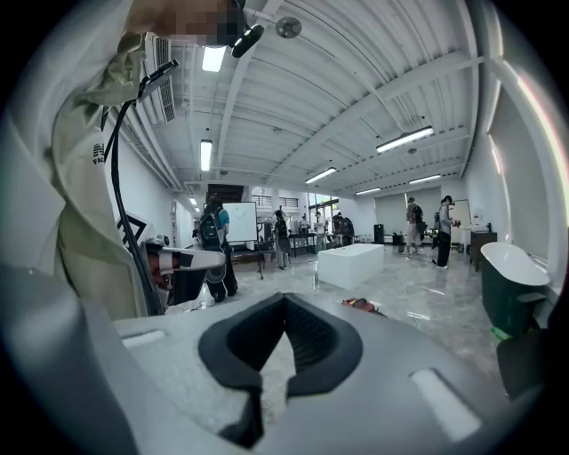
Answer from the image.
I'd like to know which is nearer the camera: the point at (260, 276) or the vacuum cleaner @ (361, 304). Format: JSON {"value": "vacuum cleaner @ (361, 304)"}
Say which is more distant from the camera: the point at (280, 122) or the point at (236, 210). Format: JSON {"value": "point at (236, 210)"}
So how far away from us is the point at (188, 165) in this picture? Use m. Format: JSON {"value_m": 2.92}
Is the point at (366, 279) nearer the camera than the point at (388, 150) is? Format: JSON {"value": true}
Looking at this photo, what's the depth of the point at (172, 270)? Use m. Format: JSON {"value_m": 0.16}
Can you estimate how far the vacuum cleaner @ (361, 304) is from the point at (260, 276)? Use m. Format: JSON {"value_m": 2.32}
